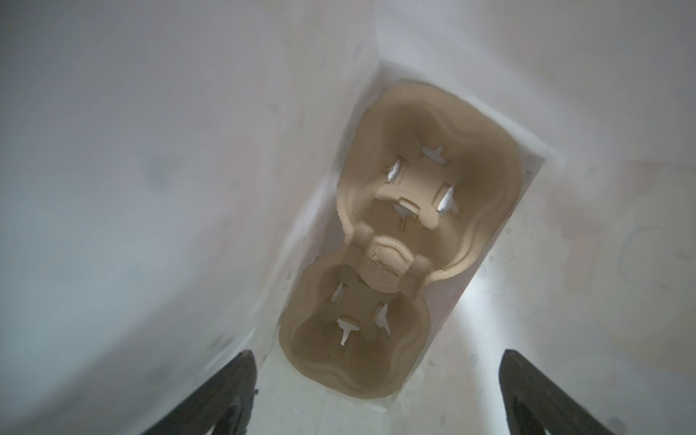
- Looking at this photo, what's the depth of point [555, 385]? Reply in plain English.
- It's 6.7 centimetres away.
- Estimate the camera's range to point [236, 387]. Reply in plain English.
- Estimated at 8.4 centimetres.
- I want the one farther from the camera, point [476, 372] or point [528, 366]. Reply in plain English.
- Point [476, 372] lies farther out.
- How far does point [239, 376] lie from the point of view of this shot? Reply in plain English.
- 8.5 centimetres.
- Estimate the distance between the camera and point [505, 416]. Reply in plain English.
- I'd say 6.2 centimetres.
- Say whether point [233, 414] is located less than 6 centimetres from the camera that shot this. (yes/no)
- No.
- For the log: distance between point [528, 366] and point [505, 416]? Reply in plain English.
- About 2.1 centimetres apart.
